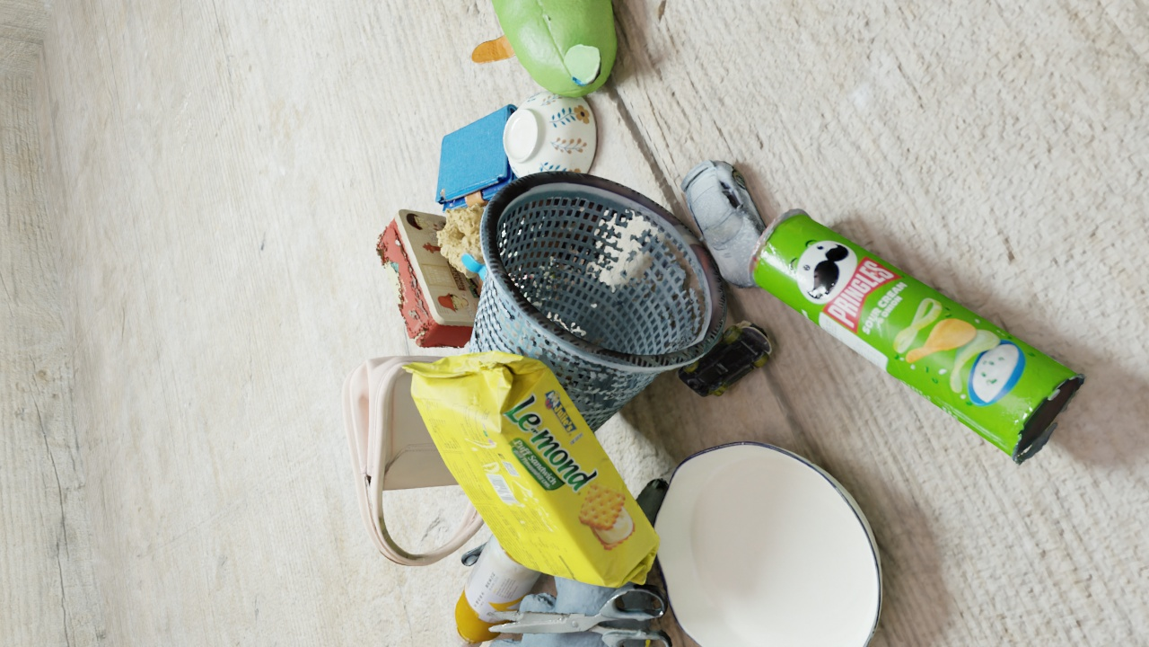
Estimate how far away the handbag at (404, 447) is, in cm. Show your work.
Opposite edges: (379, 357), (433, 563)
Physical span ~ 23.5 cm
Span in the image = sqrt((433 - 379)**2 + (563 - 357)**2) = 213 px
Focal length ~ 820 px
Depth = focal length * physical span / span in the image = 820 * 23.5 / 213 = 90.5 cm
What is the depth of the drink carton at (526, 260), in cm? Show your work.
Opposite edges: (501, 222), (543, 311)
Physical span ~ 10.5 cm
Span in the image = sqrt((543 - 501)**2 + (311 - 222)**2) = 98 px
Depth = focal length * physical span / span in the image = 820 * 10.5 / 98 = 87.9 cm
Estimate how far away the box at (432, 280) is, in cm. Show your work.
Opposite edges: (405, 210), (456, 347)
Physical span ~ 18.0 cm
Span in the image = sqrt((456 - 405)**2 + (347 - 210)**2) = 146 px
Depth = focal length * physical span / span in the image = 820 * 18.0 / 146 = 101.1 cm
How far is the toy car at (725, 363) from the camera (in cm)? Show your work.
Opposite edges: (694, 391), (765, 331)
Physical span ~ 8.2 cm
Span in the image = sqrt((765 - 694)**2 + (391 - 331)**2) = 93 px
Depth = focal length * physical span / span in the image = 820 * 8.2 / 93 = 72.3 cm
